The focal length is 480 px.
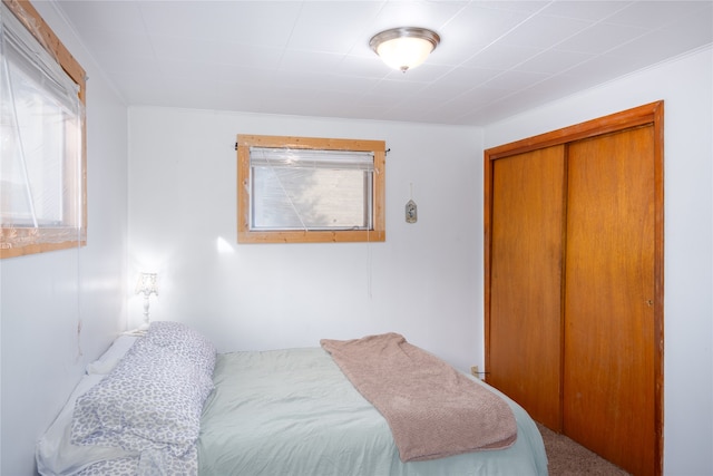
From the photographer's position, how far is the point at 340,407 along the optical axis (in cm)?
239

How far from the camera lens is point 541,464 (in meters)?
2.35

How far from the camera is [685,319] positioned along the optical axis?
2.49 m

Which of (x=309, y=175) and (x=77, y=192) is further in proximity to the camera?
(x=309, y=175)

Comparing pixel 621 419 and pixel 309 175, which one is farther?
pixel 309 175

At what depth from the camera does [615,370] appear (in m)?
2.95

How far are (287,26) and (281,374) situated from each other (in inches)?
77.1

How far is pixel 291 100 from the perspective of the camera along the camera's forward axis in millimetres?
3410

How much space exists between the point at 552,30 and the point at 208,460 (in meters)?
2.43

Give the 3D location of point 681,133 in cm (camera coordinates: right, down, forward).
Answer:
(169, -55, 250)

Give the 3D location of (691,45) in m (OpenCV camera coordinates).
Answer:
(1.66, -0.95, 2.37)

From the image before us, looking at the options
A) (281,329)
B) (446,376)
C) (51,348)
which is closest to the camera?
(51,348)

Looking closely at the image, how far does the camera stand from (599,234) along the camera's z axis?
122 inches

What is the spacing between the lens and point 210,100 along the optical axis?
342 centimetres

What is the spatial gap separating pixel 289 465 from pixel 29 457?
965mm

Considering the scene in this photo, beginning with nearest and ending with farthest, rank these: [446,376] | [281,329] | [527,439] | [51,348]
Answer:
[51,348], [527,439], [446,376], [281,329]

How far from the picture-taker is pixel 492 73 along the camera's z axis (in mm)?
2801

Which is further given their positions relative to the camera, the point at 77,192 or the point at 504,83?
the point at 504,83

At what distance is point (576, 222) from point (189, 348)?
2644 mm

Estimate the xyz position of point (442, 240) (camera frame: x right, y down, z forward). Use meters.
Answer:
(0.76, 0.02, 4.21)

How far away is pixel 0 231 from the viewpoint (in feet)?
4.58

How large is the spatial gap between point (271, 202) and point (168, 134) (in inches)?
36.1

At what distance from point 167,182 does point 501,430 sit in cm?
285
